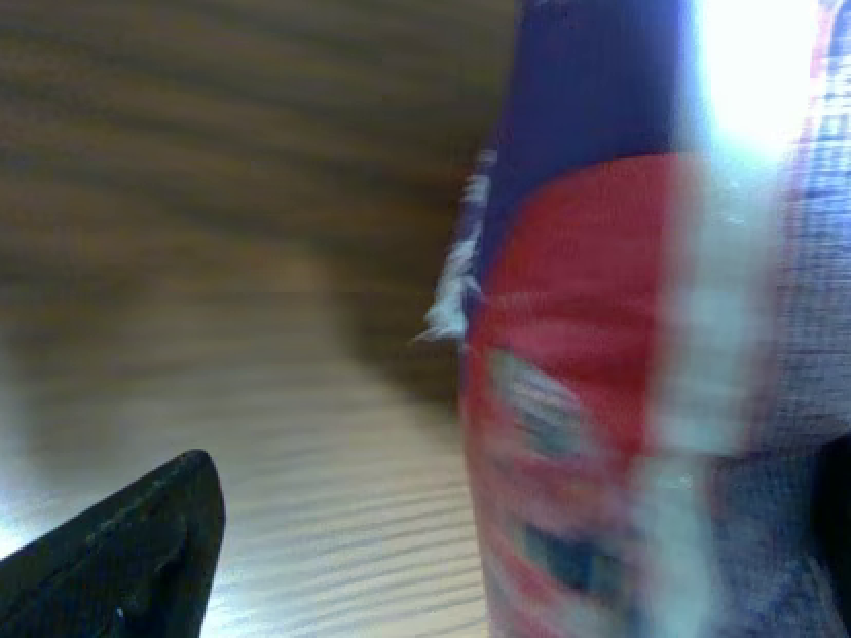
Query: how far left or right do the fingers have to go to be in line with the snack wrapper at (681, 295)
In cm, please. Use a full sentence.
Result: I need to move sideways to line up with the snack wrapper at (681, 295), and the move is 2.1 cm to the right.
